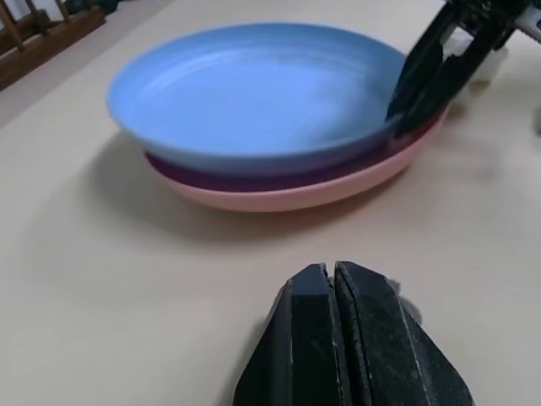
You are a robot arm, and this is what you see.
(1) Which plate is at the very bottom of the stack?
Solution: The pink plate is at the bottom, under the others.
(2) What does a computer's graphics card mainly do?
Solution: Renders images for the display
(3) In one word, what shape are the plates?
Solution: Round
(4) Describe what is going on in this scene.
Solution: A stack of colored plates sits on a pale surface, with a dark gripper at the right edge touching the stack. Another dark gripper with its jaws together is in the foreground at the bottom. Part of a wooden object with spindles shows in the top left corner.
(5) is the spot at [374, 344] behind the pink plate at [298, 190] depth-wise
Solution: no
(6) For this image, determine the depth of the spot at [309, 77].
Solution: The depth is 0.351 m.
